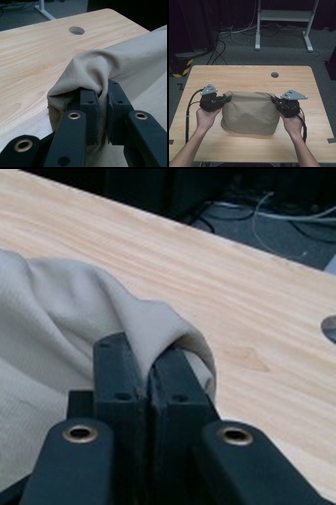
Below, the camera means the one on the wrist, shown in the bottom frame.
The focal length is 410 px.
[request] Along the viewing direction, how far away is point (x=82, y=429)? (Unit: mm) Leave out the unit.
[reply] 73
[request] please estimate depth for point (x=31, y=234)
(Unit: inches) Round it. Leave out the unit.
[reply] 19
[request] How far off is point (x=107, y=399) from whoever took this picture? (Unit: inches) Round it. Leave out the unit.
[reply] 3
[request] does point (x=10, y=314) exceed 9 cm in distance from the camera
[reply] yes
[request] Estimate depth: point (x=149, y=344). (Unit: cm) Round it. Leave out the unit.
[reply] 11
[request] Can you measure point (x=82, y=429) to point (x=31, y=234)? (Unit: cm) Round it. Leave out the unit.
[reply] 45
